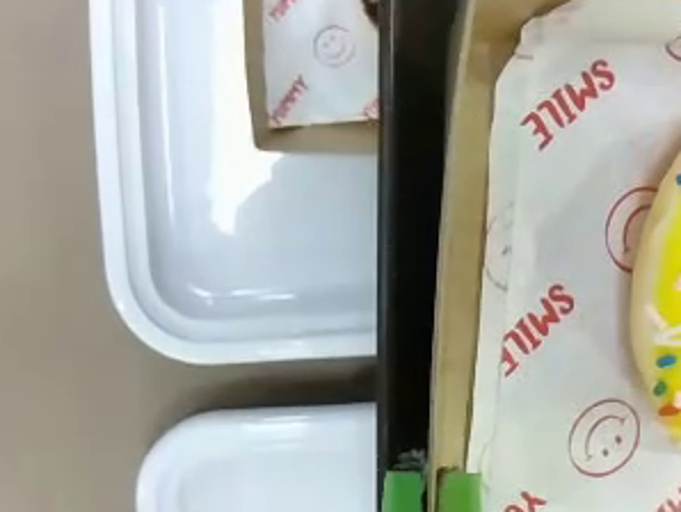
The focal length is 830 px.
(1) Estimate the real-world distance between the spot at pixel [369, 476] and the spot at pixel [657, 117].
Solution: Somewhere around 0.287 m.
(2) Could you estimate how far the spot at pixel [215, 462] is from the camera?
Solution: 0.383 m.
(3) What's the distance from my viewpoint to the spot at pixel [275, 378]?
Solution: Roughly 0.388 m.
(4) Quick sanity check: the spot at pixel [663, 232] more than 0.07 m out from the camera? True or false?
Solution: True
